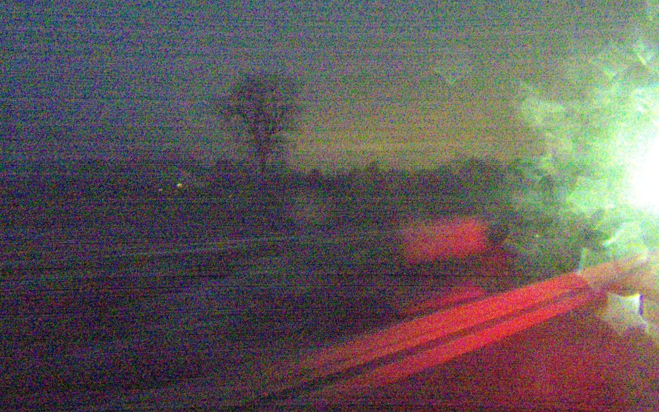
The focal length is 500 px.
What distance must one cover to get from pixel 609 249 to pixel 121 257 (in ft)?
31.0

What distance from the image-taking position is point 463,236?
35.0 feet

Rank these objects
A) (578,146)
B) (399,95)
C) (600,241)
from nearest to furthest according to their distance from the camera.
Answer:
(399,95), (600,241), (578,146)

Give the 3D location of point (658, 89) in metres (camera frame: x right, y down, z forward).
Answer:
(46.20, -15.68, 67.91)

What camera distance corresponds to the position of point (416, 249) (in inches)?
378

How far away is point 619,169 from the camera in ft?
202

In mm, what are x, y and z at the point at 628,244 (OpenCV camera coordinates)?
(6381, 794, 10537)

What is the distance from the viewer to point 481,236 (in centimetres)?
980

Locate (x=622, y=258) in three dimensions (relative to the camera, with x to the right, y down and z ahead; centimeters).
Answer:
(535, 93, 905)

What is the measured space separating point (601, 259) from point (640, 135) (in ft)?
188

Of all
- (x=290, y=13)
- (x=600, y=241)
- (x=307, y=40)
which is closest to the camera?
(x=290, y=13)

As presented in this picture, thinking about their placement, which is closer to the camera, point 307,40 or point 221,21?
point 221,21

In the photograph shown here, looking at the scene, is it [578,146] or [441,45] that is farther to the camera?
[578,146]

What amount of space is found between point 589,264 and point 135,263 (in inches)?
304

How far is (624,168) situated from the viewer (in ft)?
187

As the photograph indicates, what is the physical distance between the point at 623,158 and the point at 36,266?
61042mm

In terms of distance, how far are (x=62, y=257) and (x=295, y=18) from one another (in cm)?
918

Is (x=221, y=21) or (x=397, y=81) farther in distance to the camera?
(x=397, y=81)

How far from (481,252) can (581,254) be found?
69.3 inches

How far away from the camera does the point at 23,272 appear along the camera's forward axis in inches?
294

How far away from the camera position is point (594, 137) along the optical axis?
57.3 m

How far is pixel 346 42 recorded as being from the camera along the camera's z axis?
1.97m

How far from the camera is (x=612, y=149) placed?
5513 centimetres
